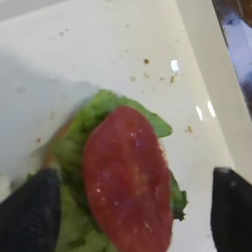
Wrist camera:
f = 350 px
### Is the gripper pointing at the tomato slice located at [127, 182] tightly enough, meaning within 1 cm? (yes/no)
no

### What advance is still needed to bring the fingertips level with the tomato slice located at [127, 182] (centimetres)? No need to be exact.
around 5 cm

